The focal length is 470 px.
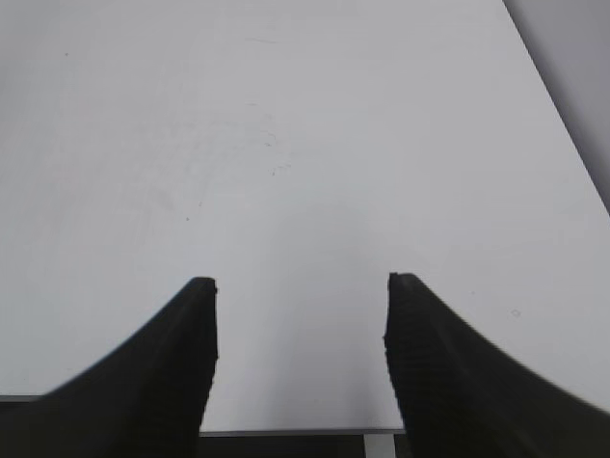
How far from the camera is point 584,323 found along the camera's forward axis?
0.376 m

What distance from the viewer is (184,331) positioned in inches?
3.63

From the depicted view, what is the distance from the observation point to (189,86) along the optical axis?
20.79 inches

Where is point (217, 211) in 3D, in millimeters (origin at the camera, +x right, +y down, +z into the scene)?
(-80, -16, 430)

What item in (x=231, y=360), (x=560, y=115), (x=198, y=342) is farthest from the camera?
(x=560, y=115)

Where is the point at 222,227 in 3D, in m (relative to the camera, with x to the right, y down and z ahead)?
(-0.074, -0.002, 0.421)

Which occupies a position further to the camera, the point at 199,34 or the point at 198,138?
the point at 199,34

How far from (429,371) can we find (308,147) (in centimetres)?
40.6

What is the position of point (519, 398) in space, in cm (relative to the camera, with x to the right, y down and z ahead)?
(3.1, 2.4, 7.0)

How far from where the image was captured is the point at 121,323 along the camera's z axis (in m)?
0.368

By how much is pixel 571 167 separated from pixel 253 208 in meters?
0.318

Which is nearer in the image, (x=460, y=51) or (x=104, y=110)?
(x=104, y=110)

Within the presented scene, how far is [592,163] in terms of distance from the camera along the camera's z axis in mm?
488

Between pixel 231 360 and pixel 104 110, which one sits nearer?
pixel 231 360

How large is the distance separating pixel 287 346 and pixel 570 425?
309 mm

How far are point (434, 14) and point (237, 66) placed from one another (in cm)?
27.9

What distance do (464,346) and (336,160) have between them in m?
0.395

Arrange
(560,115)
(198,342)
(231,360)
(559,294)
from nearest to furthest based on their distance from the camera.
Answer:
(198,342) → (231,360) → (559,294) → (560,115)

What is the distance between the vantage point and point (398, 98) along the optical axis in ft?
1.725

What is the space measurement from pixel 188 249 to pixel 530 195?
1.052ft

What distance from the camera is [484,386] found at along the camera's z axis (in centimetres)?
7.3

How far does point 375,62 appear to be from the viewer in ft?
1.845

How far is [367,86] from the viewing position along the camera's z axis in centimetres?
53.7
